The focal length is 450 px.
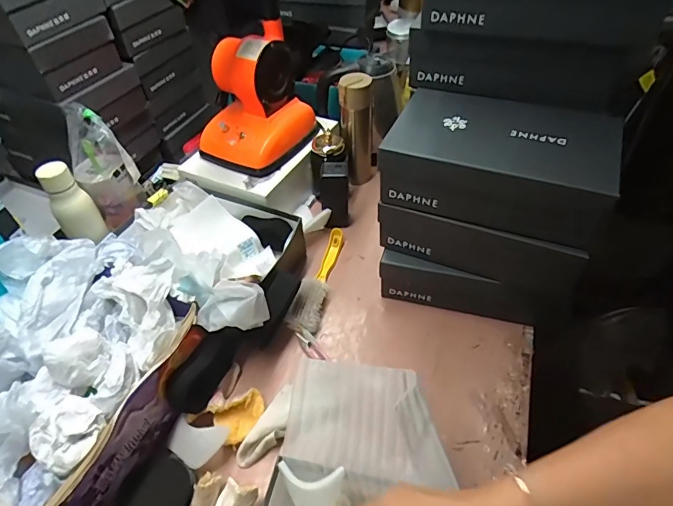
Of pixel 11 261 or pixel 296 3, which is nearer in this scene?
pixel 11 261

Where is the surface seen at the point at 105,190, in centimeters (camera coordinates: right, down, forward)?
(-41.8, -11.3, 81.6)

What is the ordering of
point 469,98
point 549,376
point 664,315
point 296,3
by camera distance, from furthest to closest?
point 296,3
point 549,376
point 664,315
point 469,98

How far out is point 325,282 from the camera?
31.05 inches

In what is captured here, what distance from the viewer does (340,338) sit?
75.5 cm

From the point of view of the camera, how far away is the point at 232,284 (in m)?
0.650

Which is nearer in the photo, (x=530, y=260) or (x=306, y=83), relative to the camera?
(x=530, y=260)

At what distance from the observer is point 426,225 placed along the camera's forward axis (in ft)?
2.215

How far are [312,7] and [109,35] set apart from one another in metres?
0.552

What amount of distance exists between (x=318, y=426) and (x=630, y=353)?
77.2 cm

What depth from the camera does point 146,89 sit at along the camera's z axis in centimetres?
93.7

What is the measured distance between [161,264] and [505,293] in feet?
1.697

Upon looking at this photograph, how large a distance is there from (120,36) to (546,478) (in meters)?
0.954

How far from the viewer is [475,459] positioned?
1.979 feet

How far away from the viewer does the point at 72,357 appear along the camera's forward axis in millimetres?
555

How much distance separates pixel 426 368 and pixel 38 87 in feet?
2.639

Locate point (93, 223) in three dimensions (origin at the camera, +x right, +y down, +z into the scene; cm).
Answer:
(-42.9, -5.1, 79.6)

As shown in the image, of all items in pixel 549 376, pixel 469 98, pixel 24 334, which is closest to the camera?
pixel 24 334

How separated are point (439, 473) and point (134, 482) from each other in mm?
396

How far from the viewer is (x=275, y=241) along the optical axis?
841 mm

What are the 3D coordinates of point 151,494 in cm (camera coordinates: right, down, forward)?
(-24.3, 31.7, 59.3)

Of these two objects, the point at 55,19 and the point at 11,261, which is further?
the point at 55,19

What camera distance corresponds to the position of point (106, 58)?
83.4 cm
